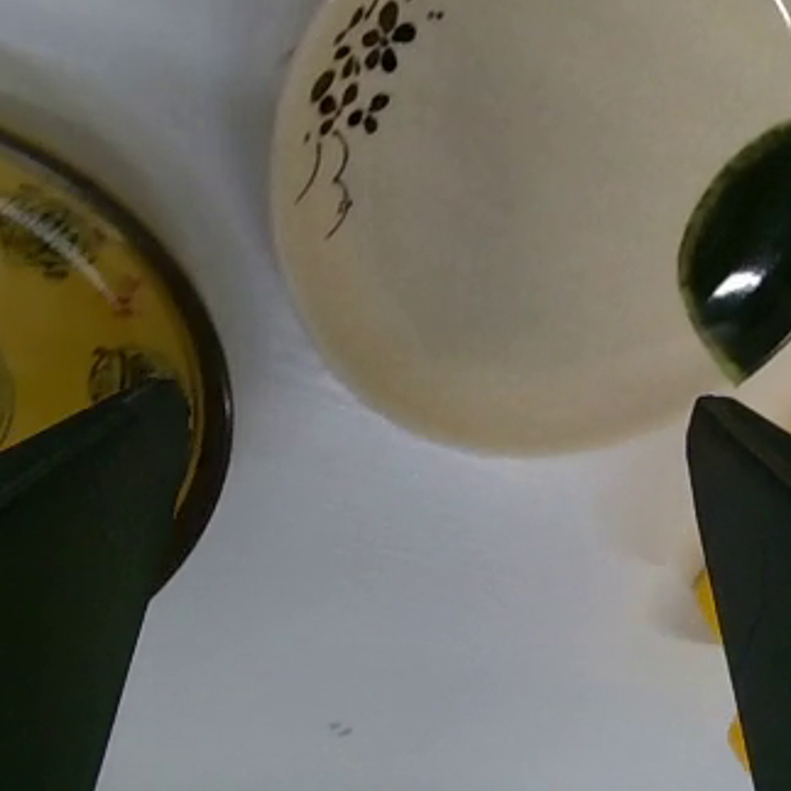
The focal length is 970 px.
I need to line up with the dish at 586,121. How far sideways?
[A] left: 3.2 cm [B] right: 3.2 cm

B

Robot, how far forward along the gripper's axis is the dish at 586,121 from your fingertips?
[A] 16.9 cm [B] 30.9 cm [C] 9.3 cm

C

